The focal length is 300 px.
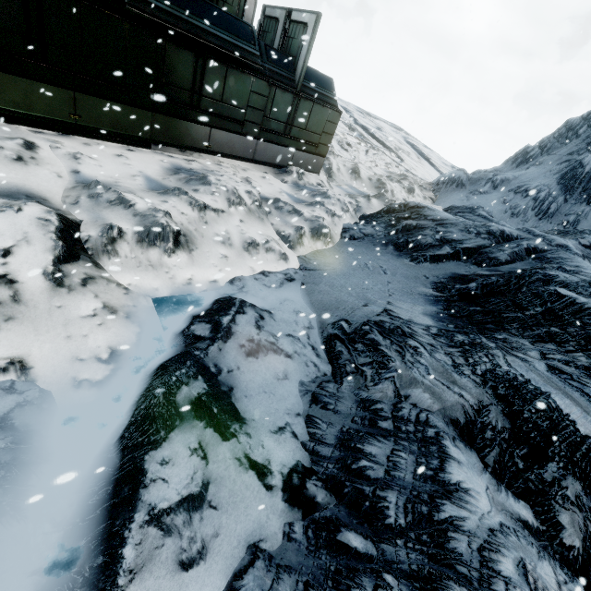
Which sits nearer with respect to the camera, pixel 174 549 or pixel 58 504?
pixel 174 549

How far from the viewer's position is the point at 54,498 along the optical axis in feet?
9.74

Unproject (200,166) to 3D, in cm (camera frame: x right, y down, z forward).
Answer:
(-300, -408, 936)

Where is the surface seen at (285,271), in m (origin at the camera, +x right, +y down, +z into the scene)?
(-0.25, -0.60, 7.54)

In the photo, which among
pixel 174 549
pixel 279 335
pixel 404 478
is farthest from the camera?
pixel 279 335

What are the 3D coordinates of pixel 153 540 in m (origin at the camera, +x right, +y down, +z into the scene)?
(-1.27, 2.20, 2.65)

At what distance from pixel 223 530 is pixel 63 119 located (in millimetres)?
9646

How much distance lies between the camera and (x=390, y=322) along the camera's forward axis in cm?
607

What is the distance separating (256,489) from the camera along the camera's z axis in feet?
10.8

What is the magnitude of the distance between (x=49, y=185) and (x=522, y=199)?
2483 cm

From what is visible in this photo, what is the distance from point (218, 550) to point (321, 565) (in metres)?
0.99

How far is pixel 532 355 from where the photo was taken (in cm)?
486

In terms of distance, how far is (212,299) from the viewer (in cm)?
598

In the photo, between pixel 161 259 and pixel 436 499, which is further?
pixel 161 259

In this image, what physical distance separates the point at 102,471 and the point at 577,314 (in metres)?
7.81

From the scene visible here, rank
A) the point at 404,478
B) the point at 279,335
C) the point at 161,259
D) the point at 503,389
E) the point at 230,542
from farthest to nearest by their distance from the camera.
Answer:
the point at 161,259
the point at 279,335
the point at 503,389
the point at 404,478
the point at 230,542

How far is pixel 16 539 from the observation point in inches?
105

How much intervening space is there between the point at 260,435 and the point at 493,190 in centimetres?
2446

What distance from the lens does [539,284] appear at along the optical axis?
257 inches

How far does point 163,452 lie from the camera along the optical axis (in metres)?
3.11

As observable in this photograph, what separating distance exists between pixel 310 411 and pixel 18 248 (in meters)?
4.83

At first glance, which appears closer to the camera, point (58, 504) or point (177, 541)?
point (177, 541)

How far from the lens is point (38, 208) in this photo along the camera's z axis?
4.78 m
